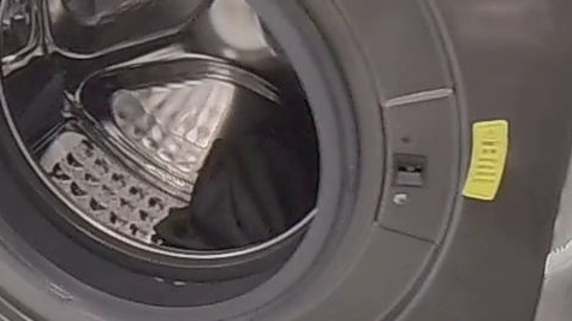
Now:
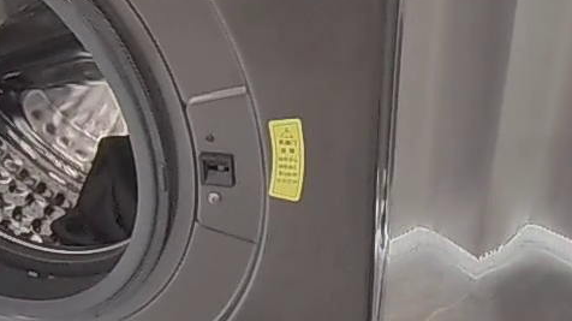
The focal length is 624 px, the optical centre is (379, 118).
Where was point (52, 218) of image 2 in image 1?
[151, 222]
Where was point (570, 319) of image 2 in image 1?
out of view
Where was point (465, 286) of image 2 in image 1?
hidden
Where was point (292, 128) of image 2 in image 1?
[497, 129]
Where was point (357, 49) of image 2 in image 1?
[569, 55]
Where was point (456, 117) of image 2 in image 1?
hidden
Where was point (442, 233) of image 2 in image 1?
hidden
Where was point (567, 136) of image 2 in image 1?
out of view
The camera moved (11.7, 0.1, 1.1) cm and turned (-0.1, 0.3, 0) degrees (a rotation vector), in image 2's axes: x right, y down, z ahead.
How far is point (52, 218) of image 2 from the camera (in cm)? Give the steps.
In image 1: (151, 222)
Lens distortion: too large to triangulate
Estimated depth ≈ 65.2 cm
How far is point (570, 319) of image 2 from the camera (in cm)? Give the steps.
In image 1: out of view, so can't triangulate
Estimated depth ≈ 91.7 cm
